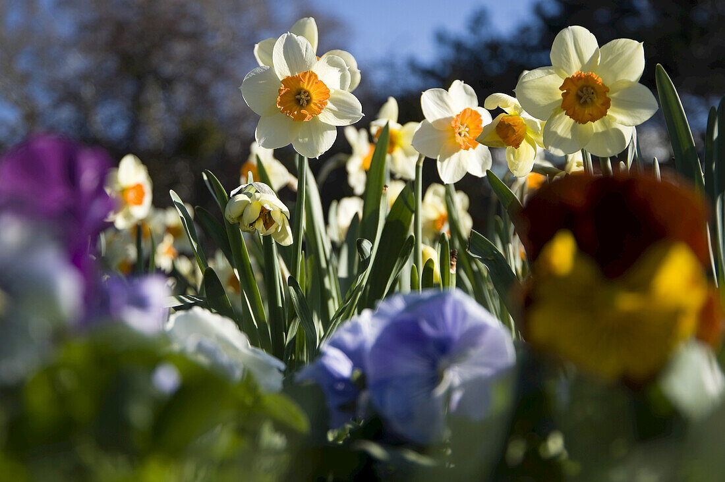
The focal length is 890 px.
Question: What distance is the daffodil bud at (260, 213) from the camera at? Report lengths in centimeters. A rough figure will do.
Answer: approx. 48 cm

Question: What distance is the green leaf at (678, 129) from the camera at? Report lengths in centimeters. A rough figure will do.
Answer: approx. 47 cm

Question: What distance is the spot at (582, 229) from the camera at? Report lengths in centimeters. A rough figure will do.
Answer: approx. 27 cm

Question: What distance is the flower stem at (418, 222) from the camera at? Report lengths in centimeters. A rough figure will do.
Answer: approx. 51 cm

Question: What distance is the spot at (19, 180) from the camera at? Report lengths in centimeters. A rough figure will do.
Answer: approx. 27 cm

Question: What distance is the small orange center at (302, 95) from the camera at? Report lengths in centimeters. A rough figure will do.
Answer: approx. 50 cm

